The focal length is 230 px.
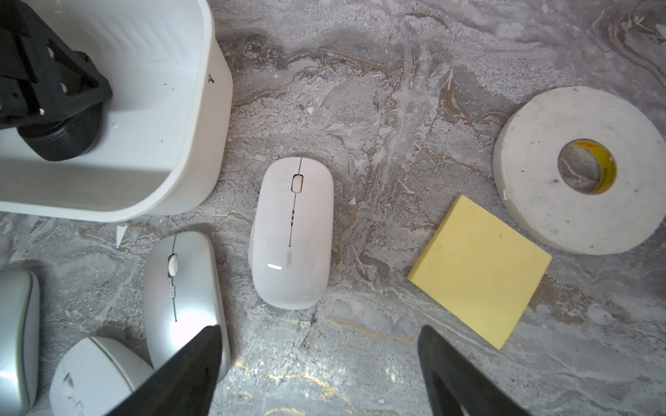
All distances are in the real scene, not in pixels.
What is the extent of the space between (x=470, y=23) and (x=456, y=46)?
2.6 centimetres

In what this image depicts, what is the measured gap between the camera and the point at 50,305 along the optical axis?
200 mm

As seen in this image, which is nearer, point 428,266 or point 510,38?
point 428,266

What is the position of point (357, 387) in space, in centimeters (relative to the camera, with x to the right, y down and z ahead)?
(2.8, 12.9, 17.6)

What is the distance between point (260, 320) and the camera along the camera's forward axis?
18.8 cm

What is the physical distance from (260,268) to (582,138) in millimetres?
266

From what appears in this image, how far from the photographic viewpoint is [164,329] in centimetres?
16.7

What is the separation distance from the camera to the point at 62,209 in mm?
138

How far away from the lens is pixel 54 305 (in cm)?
20.0

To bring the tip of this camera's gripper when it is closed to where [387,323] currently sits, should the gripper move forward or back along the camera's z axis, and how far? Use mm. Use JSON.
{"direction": "forward", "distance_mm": 86}

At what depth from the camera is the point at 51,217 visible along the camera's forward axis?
0.212 meters

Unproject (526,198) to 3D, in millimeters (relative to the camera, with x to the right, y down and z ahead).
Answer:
(159, -5, 178)

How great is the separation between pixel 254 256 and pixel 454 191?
167mm

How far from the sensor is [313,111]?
8.31 inches

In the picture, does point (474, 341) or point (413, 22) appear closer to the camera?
point (474, 341)

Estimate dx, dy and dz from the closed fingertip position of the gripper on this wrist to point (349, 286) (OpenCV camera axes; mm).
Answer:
(23, 10, 92)

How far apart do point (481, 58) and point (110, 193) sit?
0.349m

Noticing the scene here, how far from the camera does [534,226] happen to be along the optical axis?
17.5 centimetres

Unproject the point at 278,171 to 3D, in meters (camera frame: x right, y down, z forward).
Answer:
(-0.033, -0.025, 0.184)

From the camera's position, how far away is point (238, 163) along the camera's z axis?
0.208 meters

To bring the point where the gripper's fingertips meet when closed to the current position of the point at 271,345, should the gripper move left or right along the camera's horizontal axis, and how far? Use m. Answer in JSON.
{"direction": "left", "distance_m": 0.039}

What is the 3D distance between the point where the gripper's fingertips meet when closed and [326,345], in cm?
10.1

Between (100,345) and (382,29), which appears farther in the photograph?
(382,29)

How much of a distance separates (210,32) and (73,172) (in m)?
0.184

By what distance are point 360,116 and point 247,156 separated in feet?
0.348
